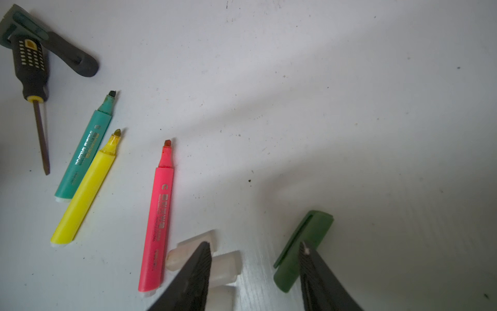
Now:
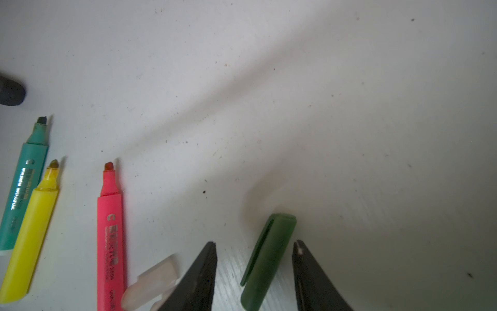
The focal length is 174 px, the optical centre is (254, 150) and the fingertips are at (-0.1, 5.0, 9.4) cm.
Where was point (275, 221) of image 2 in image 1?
[314, 216]
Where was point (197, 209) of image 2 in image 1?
[241, 194]
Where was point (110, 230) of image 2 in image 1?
[162, 197]
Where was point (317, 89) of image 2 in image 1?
[363, 111]
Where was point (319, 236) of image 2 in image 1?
[351, 236]
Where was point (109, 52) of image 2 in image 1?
[179, 47]
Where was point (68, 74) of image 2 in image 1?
[139, 59]
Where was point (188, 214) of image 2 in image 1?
[232, 197]
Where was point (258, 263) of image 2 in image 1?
[292, 250]
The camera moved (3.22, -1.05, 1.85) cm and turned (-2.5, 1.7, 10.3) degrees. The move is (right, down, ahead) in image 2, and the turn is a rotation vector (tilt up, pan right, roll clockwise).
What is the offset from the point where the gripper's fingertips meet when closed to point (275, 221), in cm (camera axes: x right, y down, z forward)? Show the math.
Same point in image 1: (314, 216)
Lens distortion: small
Without the rotation = (314, 216) rotated by (2.5, -1.7, -10.3) degrees = (317, 196)
Disparity in x = 317 - 275 = 42 px
Pixels from centre = 317 - 254 = 63 px
Depth = (focal length * move right - pixels from centre * move ahead) / disparity = (174 * 3.22 - 63 * 1.85) / 42 = (560.28 - 116.55) / 42 = 443.73 / 42 = 10.6 cm
Right of the camera: about 1.3 cm
Down from the camera: about 4.0 cm
From the fingertips = (right, down, depth) - fingertips = (1.3, 4.0, 10.6) - (-0.1, 5.0, 9.4) = (1.4, -1.0, 1.2) cm
Is that point where the fingertips would close? maybe
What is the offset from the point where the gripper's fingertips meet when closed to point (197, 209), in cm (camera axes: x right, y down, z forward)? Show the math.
Same point in image 1: (241, 194)
Lens distortion: small
Without the rotation = (241, 194) rotated by (2.5, -1.7, -10.3) degrees = (243, 188)
Disparity in x = 243 - 197 = 46 px
Pixels from centre = 243 - 254 = -11 px
Depth = (focal length * move right - pixels from centre * move ahead) / disparity = (174 * 3.22 - (-11) * 1.85) / 46 = (560.28 - (-20.35)) / 46 = 580.63 / 46 = 12.6 cm
Right of the camera: about -4.1 cm
Down from the camera: about 4.0 cm
From the fingertips = (right, down, depth) - fingertips = (-4.1, 4.0, 12.6) - (-0.1, 5.0, 9.4) = (-4.0, -1.0, 3.2) cm
Is that point where the fingertips would close? no
